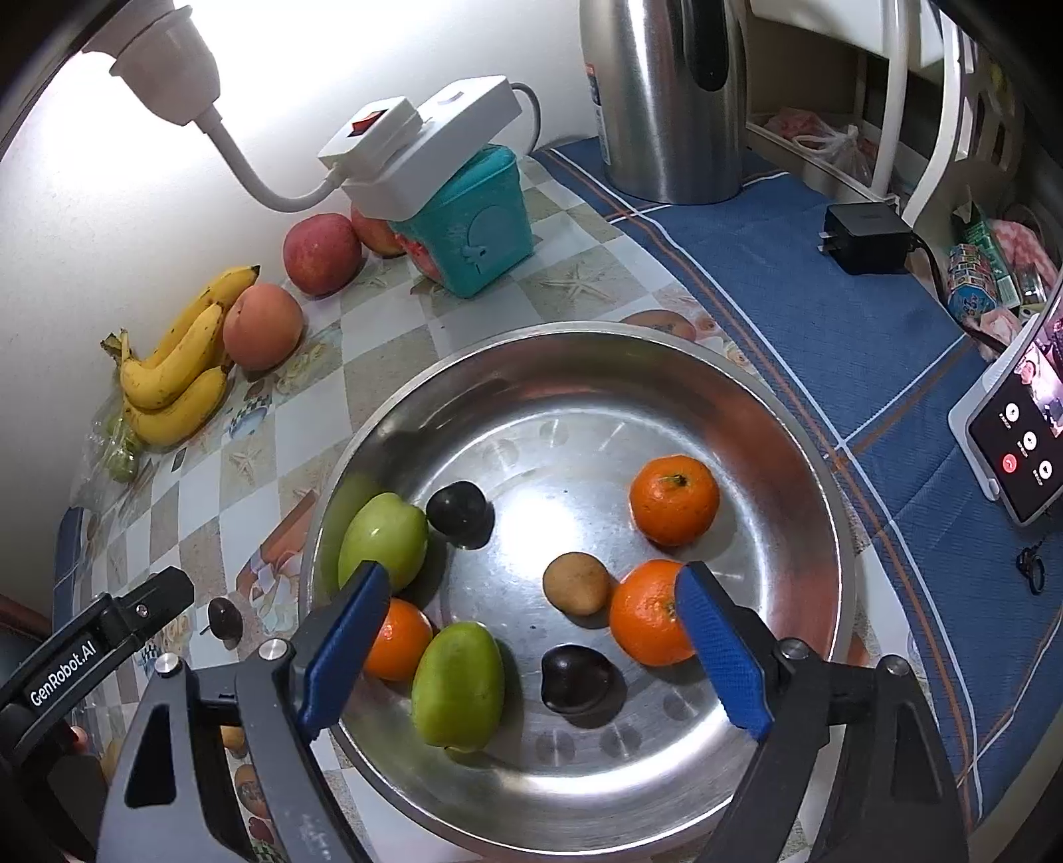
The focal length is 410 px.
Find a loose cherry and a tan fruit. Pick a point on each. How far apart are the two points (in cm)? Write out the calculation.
Loose cherry: pixel (224, 616), depth ~ 18.4 cm
Tan fruit: pixel (575, 583), depth ~ 14.8 cm
Difference across the image ~ 21.0 cm
Depth difference = 18.4 - 14.8 = 3.6 cm
Total distance = sqrt(difference across the image**2 + depth difference**2) = sqrt(21.0**2 + 3.6**2) = 21.3 cm
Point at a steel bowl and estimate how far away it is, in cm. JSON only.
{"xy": [784, 425], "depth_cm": 14.1}
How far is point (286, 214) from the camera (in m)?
0.299
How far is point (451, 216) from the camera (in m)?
0.199
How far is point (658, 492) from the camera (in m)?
0.148
